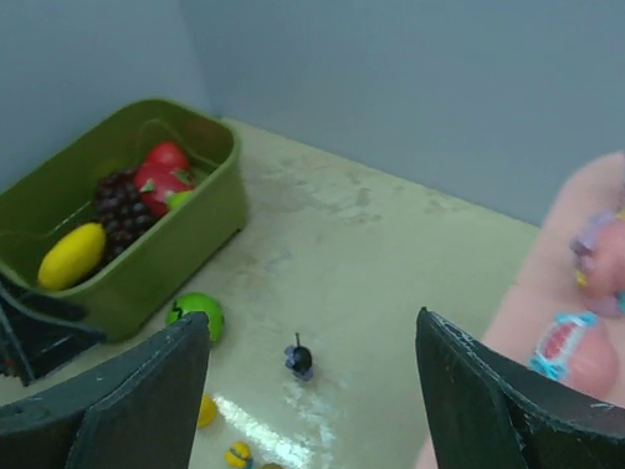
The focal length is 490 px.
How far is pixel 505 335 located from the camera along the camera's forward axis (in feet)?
0.967

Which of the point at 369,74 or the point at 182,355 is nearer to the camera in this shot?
the point at 182,355

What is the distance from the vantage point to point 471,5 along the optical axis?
2.038ft

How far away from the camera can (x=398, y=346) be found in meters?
0.684

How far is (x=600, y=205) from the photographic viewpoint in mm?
348

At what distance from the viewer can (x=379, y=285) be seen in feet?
2.479

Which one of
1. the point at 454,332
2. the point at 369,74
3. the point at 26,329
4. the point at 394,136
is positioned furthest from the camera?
the point at 394,136

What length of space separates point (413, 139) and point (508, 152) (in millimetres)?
160

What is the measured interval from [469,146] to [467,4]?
0.710ft

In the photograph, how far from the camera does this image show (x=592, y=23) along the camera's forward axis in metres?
0.556

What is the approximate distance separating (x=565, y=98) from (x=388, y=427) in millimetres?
479

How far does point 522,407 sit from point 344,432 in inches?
23.23

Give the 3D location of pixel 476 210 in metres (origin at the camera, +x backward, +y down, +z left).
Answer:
(-0.828, -0.039, -0.278)

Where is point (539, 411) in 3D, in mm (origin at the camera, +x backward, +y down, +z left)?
(-71, 26, -34)

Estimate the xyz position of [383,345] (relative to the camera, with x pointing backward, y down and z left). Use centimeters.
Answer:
(-68.9, 15.8, -10.1)

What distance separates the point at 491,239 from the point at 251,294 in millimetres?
395

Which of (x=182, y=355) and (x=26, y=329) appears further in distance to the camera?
(x=26, y=329)

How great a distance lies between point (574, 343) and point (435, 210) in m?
0.626

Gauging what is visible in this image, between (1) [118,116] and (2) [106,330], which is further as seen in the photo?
(1) [118,116]

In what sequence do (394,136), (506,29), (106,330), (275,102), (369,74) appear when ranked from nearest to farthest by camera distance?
(506,29) → (106,330) → (369,74) → (394,136) → (275,102)

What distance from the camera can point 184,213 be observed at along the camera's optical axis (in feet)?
2.257

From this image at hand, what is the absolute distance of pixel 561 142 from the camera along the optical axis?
0.675 meters

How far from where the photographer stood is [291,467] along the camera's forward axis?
59.6cm
